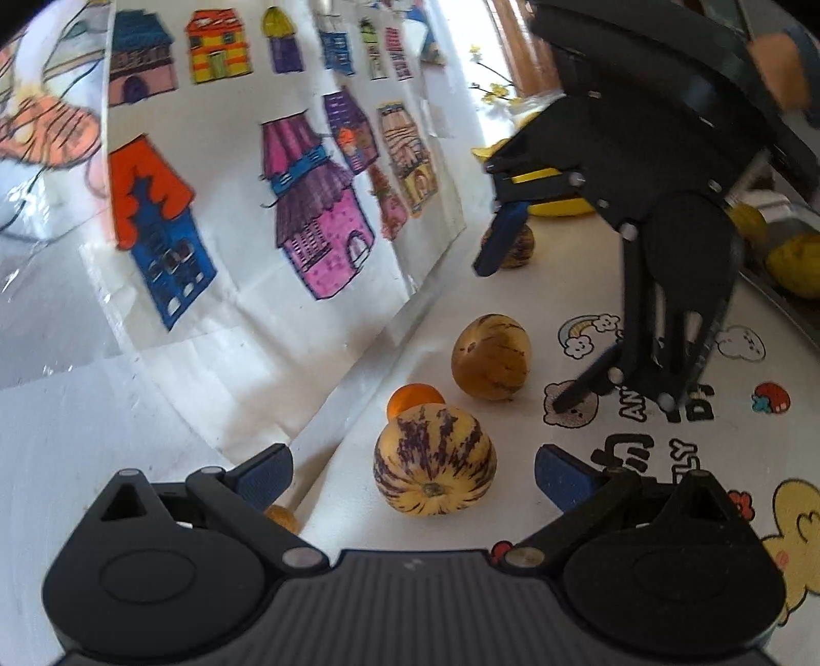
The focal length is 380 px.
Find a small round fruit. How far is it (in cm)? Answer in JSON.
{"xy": [493, 350], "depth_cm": 19.7}
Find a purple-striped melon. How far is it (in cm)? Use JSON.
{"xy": [434, 459], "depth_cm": 14.2}
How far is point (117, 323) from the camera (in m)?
0.113
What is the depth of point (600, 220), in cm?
40.0
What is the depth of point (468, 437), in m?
0.146
